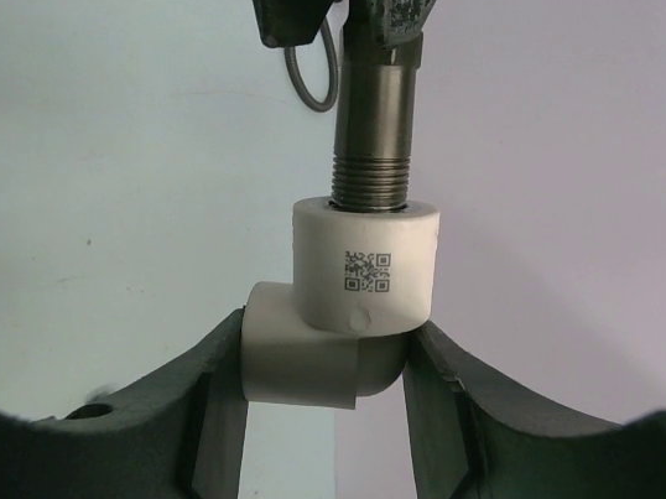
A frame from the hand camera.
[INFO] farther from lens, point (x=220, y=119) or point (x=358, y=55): point (x=220, y=119)
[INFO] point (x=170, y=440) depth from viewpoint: 7 cm
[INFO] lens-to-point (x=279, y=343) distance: 12 cm
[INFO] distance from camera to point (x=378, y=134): 11 cm
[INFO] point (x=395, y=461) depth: 79 cm
